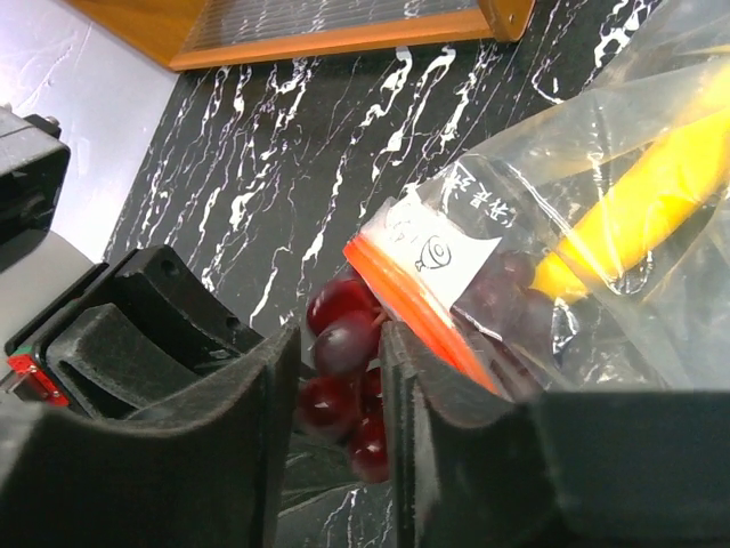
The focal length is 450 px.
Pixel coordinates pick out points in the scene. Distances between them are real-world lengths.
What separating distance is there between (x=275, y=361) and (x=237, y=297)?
32.4 cm

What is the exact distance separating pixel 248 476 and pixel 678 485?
0.284 ft

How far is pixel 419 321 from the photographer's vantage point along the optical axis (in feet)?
0.491

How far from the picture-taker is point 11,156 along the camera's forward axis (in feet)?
0.381

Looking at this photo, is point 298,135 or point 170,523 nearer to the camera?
point 170,523

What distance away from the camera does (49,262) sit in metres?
0.152

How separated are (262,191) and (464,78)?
21.8cm

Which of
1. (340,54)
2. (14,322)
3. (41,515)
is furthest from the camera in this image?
(340,54)

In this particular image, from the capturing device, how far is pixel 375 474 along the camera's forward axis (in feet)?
0.528

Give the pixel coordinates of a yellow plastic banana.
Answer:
(651, 194)

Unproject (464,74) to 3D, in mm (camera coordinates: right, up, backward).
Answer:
(75, 155, -340)

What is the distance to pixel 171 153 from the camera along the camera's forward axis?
57.7cm

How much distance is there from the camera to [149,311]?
15.9 cm

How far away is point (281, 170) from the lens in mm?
439

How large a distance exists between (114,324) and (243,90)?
1.479 feet

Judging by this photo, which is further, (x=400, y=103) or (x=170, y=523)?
(x=400, y=103)

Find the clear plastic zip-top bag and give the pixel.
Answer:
[639,309]

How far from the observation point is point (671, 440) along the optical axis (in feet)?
0.106

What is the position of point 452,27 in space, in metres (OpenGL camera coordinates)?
(0.064, 0.184, -0.328)

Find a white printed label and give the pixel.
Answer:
[439,234]
